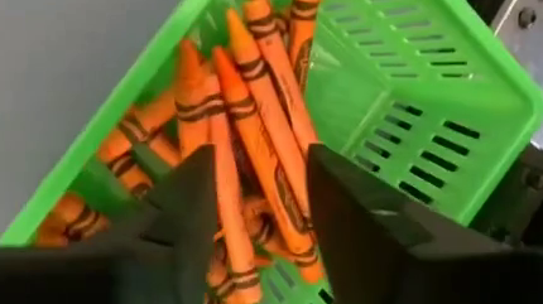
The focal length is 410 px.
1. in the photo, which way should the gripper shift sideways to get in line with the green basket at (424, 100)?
Right
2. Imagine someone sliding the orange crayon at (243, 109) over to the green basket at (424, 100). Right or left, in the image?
Right
